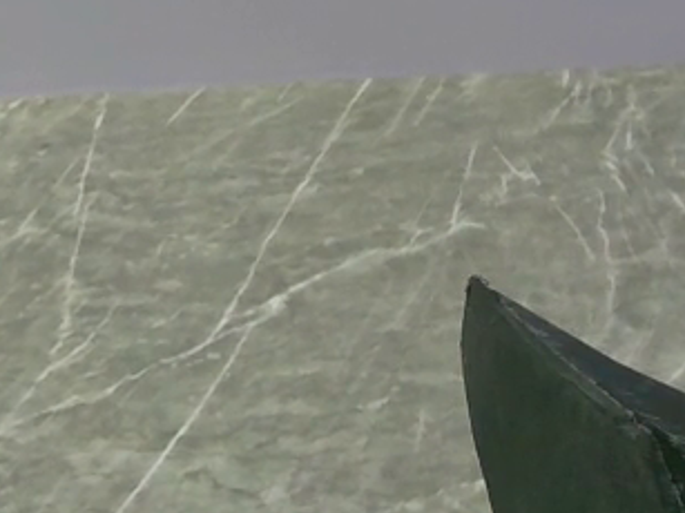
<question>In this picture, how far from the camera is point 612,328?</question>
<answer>528 mm</answer>
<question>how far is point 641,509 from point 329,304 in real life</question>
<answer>478 mm</answer>
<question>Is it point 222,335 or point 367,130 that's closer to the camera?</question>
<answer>point 222,335</answer>
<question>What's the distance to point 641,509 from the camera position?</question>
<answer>87 mm</answer>
